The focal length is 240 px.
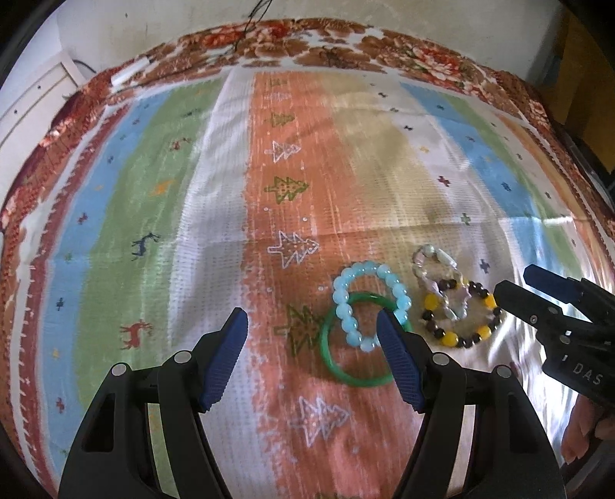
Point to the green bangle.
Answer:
(342, 369)

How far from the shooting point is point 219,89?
1.094ft

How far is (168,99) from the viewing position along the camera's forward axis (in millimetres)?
324

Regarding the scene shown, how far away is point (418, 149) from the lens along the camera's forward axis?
0.27m

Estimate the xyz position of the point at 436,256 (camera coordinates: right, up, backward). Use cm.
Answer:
(11.6, -0.3, -19.8)

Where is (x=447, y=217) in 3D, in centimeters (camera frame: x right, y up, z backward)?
(14.5, 3.8, -22.1)

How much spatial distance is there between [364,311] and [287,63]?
1.774 feet

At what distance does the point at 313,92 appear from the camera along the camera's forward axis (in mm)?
331

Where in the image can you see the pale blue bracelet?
(369,303)

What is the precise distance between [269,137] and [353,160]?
0.11 m

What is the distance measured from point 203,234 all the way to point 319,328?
0.420 feet

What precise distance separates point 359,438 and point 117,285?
237mm

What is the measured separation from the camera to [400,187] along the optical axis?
0.773ft

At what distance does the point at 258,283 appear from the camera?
178 mm

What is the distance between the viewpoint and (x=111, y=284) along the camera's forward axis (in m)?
0.16

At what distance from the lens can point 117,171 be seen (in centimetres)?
23.1

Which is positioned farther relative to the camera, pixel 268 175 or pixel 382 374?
pixel 268 175

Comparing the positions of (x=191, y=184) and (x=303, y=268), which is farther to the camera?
(x=191, y=184)

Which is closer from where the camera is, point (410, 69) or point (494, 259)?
point (494, 259)
